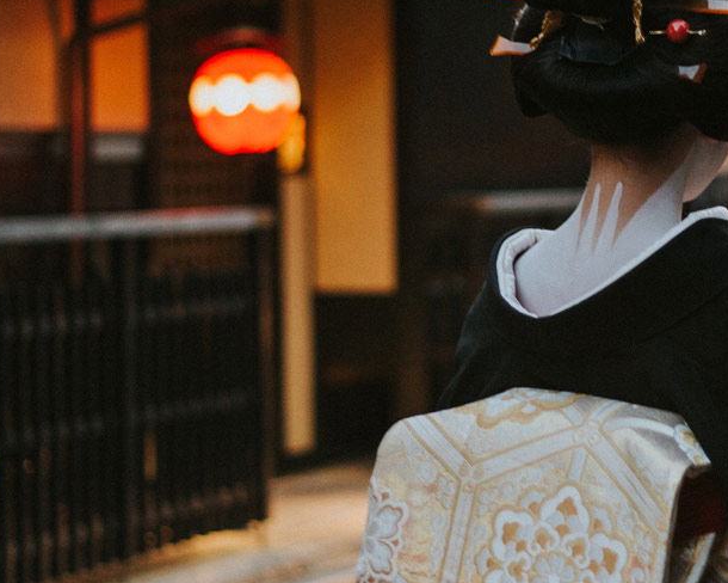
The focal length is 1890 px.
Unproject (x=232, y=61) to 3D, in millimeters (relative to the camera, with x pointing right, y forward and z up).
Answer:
(-687, 9883, 1197)

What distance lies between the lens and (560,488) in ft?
8.54

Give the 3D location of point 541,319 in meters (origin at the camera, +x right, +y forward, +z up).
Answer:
(0.26, 2.79, -0.04)

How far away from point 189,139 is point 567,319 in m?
8.31

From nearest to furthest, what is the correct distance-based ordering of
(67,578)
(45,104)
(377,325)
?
(67,578), (45,104), (377,325)

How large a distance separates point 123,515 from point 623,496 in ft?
20.0

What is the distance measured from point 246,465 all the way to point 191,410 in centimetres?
53

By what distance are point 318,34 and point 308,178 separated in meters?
0.93

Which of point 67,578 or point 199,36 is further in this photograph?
point 199,36

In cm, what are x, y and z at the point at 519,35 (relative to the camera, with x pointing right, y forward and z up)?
(24, 288, 39)

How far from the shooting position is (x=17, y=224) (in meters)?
7.70

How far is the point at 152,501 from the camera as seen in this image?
8668mm

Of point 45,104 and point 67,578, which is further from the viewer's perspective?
point 45,104

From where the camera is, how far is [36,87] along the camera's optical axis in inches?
372

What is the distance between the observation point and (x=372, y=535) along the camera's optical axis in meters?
2.80

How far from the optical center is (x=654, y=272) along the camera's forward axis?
2.67m

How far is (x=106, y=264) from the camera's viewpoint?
927 cm

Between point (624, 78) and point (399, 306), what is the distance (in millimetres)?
9289

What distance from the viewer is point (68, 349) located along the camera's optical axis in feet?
26.6

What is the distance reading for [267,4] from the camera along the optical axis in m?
11.3

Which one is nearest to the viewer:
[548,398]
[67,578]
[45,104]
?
[548,398]

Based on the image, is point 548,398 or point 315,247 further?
point 315,247

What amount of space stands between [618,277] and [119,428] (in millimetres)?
5911
